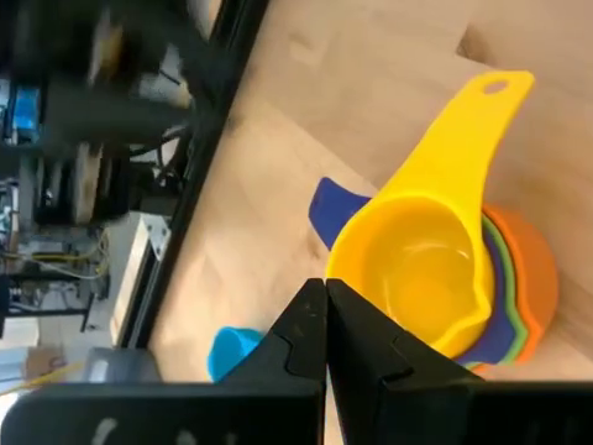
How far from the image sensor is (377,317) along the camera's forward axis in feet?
0.254

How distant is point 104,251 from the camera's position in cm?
412.7

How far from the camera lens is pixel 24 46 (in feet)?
0.558

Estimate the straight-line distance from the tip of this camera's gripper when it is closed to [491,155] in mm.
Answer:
88

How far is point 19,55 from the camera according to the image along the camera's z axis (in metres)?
0.172

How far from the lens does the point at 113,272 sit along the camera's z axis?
149.23 inches

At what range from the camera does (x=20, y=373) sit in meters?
4.903

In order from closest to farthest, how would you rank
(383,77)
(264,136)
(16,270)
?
(383,77)
(264,136)
(16,270)

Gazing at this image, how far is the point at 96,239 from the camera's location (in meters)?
4.368

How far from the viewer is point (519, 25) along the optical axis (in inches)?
8.12

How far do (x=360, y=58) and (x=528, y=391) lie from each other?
29.5 centimetres

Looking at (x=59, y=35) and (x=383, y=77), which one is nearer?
(x=59, y=35)

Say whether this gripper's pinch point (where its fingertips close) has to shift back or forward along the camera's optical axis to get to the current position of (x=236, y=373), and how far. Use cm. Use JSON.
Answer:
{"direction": "back", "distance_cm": 5.1}

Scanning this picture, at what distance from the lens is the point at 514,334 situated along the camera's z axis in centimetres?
14.5

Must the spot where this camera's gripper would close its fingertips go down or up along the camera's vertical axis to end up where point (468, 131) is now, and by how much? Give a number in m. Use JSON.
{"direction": "up", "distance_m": 0.057}

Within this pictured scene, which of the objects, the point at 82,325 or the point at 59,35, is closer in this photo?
the point at 59,35

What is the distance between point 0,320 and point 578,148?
15.013 ft

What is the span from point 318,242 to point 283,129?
0.382ft

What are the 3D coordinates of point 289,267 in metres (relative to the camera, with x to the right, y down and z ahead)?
(-0.006, 0.038, 0.342)

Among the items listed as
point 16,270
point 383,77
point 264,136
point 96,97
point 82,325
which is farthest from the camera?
point 82,325

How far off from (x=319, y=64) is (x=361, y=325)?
0.299 metres

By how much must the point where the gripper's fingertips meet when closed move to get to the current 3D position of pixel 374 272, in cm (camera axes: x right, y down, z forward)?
(2.9, 0.4, 8.3)

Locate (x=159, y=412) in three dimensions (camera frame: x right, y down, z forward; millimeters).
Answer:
(-12, 17, 34)

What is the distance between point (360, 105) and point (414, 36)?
57 mm

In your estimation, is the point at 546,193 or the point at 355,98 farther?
the point at 355,98

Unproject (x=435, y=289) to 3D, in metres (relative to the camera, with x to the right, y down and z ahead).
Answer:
(0.065, 0.031, 0.186)

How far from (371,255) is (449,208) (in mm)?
47
